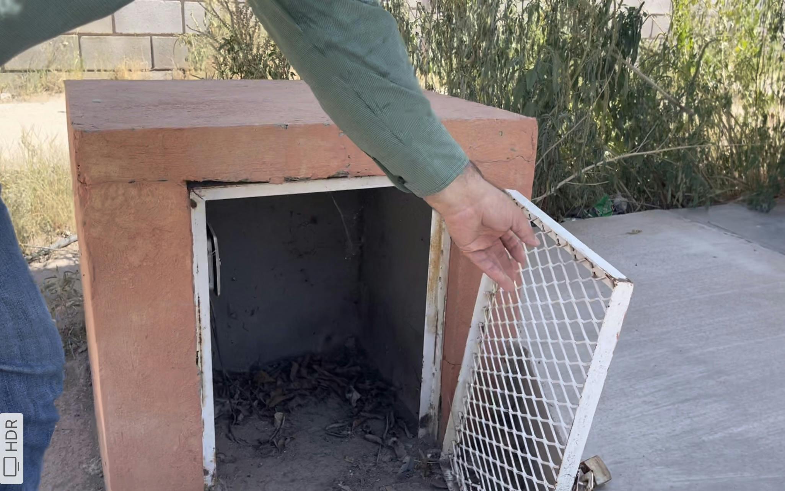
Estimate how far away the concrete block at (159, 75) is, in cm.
1053.1
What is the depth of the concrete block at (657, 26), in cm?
888.3
